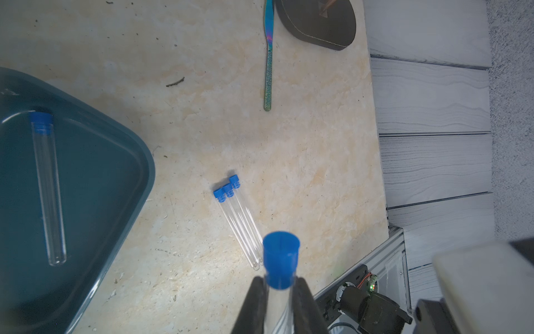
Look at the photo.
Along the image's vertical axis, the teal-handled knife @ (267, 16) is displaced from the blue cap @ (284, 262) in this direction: up.
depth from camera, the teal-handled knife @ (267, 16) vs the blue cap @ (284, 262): farther
